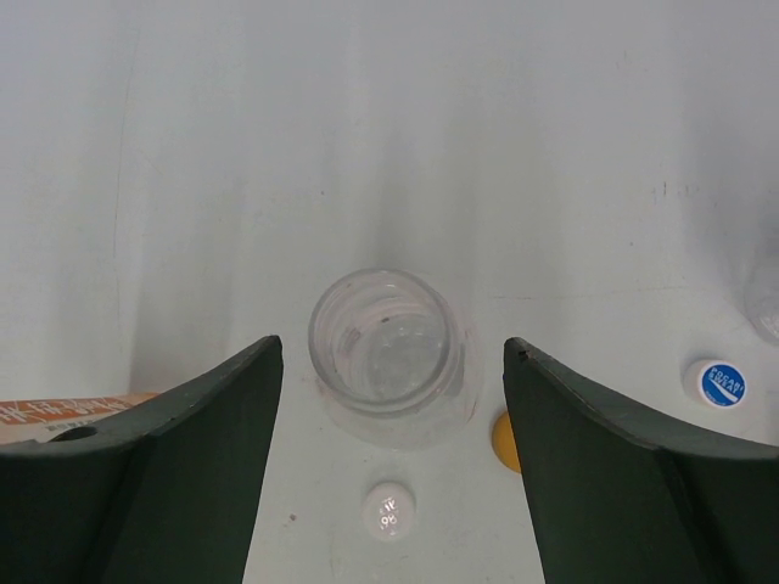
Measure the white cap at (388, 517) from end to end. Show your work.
Physical span ≈ 3.5 cm
Edges: (388, 483), (388, 540)
Apparent span = 540 − 483 = 57 px
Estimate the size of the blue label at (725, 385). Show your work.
Physical span ≈ 2.5 cm
Edges: (702, 385), (745, 385)
Apparent span = 745 − 702 = 43 px
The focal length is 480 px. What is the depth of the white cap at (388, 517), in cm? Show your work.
Depth = focal length × physical span ÷ apparent span = 480 × 3.5 ÷ 57 = 29.5 cm
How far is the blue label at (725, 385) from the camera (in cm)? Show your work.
Depth = focal length × physical span ÷ apparent span = 480 × 2.5 ÷ 43 = 27.9 cm
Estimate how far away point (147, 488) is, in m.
0.070
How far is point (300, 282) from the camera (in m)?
0.326
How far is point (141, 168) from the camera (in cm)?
35.0
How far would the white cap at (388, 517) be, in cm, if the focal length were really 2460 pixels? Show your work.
Depth = focal length × physical span ÷ apparent span = 2460 × 3.5 ÷ 57 = 151.1 cm
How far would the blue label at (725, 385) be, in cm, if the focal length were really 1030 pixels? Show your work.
Depth = focal length × physical span ÷ apparent span = 1030 × 2.5 ÷ 43 = 59.9 cm
